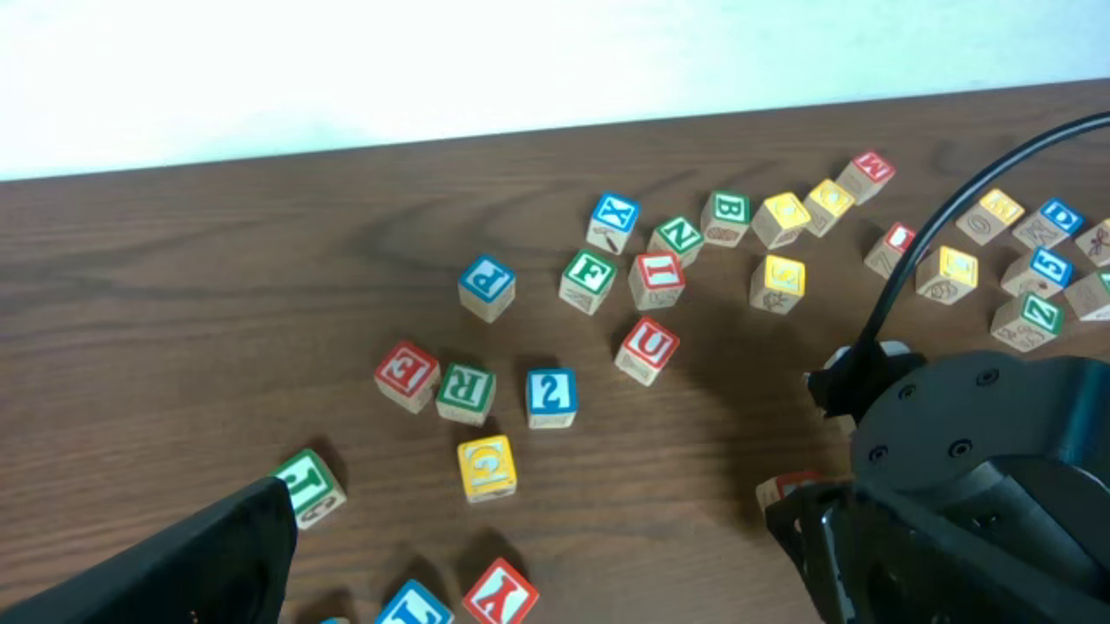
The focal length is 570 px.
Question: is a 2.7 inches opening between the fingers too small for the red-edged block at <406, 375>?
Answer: no

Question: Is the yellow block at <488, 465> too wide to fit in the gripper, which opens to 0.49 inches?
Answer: yes

